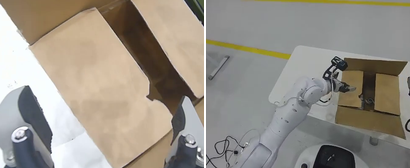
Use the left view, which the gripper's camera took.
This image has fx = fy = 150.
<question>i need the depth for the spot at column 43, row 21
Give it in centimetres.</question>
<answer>About 20 centimetres</answer>
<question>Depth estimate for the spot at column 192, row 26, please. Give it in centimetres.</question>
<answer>About 28 centimetres</answer>
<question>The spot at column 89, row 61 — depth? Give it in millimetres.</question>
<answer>About 237 millimetres</answer>
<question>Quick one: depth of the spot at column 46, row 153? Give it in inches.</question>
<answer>About 3 inches</answer>
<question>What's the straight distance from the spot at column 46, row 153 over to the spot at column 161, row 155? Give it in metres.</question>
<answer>About 0.20 metres</answer>
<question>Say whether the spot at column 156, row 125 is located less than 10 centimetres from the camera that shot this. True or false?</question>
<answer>False</answer>
